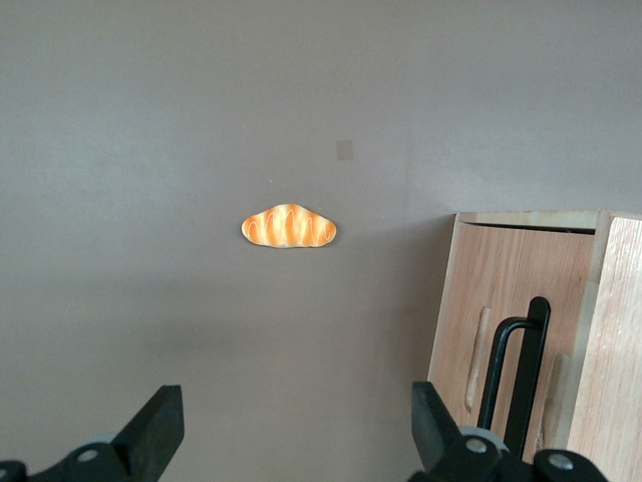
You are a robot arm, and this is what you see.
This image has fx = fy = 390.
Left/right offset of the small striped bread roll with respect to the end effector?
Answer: Estimate: 34 mm to the left.
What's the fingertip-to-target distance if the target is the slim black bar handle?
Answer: Around 260 mm to the slim black bar handle.
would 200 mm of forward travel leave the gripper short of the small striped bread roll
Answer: yep
